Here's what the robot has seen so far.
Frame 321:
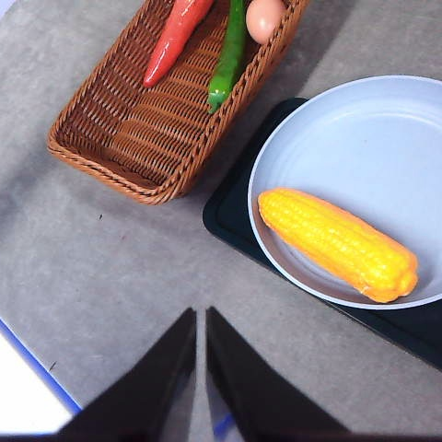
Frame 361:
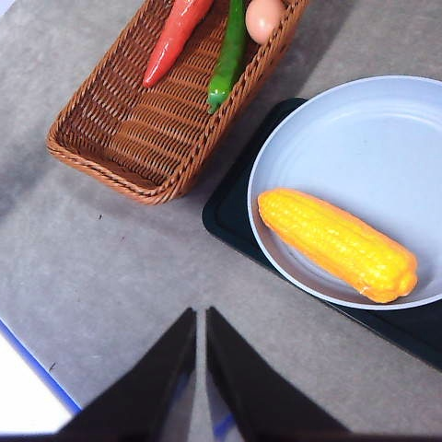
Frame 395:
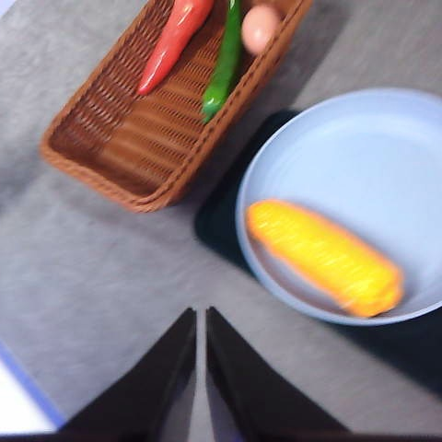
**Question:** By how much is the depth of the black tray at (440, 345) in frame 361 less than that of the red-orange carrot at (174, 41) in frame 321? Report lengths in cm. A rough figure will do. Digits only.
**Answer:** 19

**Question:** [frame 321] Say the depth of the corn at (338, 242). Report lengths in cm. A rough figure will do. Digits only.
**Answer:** 29

